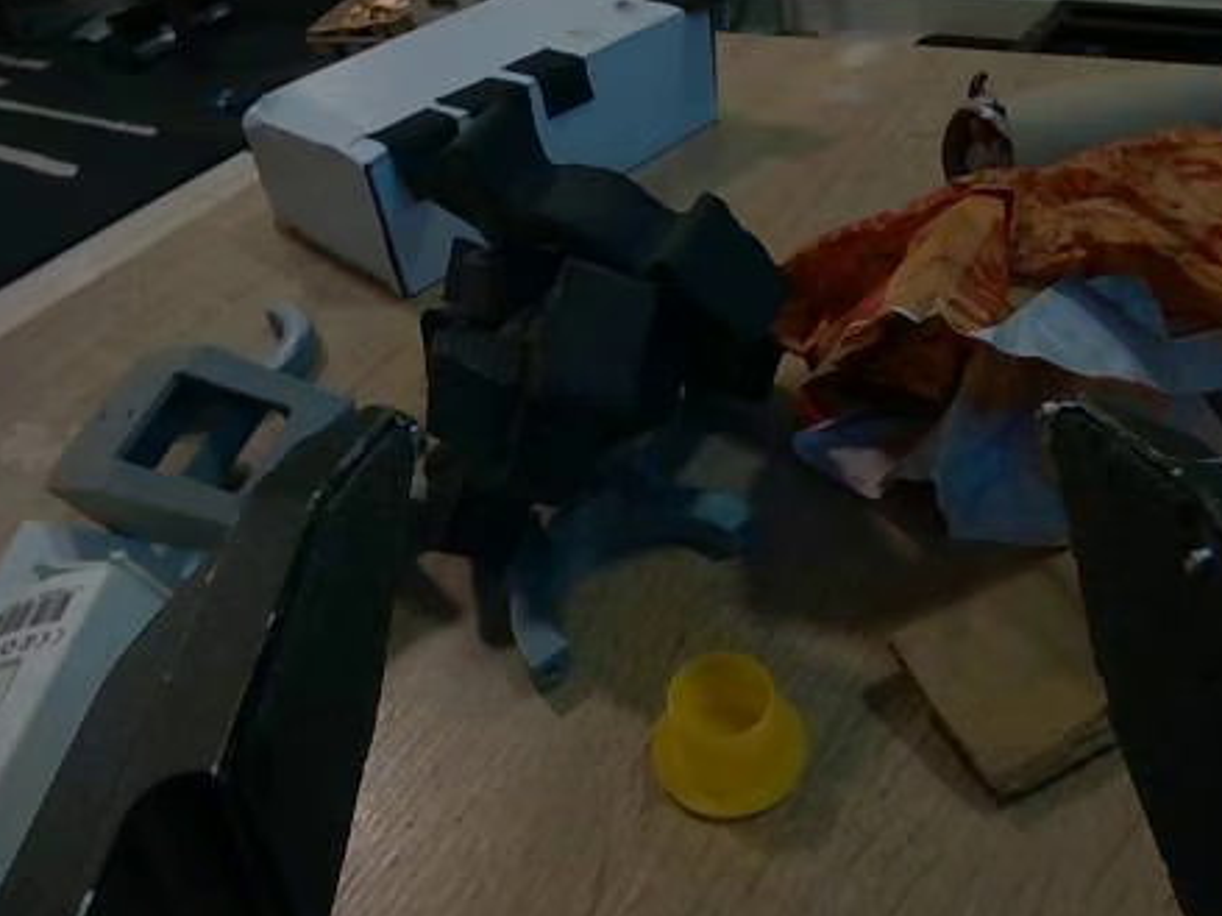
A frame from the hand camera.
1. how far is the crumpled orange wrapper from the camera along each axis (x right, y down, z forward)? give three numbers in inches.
(3.8, -0.3, 9.9)
